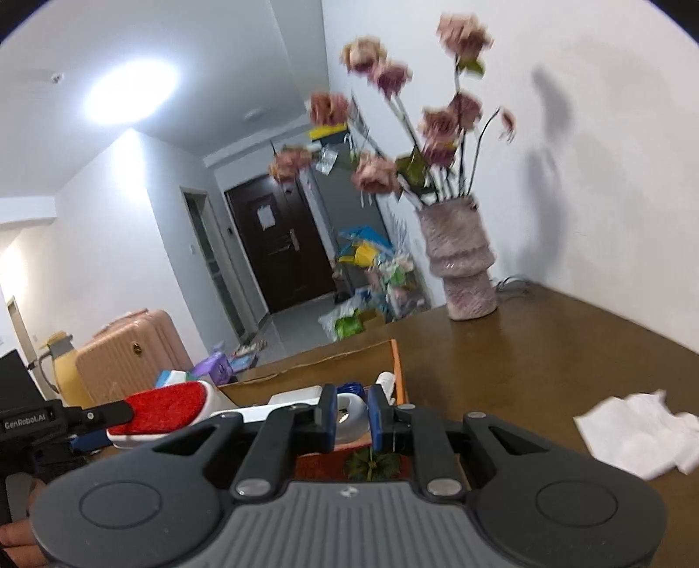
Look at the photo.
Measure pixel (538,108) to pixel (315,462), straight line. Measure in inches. Approximately 24.9 inches.
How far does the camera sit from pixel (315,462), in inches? Approximately 11.4 inches.
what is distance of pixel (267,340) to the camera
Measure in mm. Approximately 3885 millimeters.
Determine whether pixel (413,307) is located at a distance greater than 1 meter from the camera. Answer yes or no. Yes.
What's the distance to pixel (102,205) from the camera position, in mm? Approximately 2397 millimeters.
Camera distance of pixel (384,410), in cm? Approximately 10.4 centimeters.
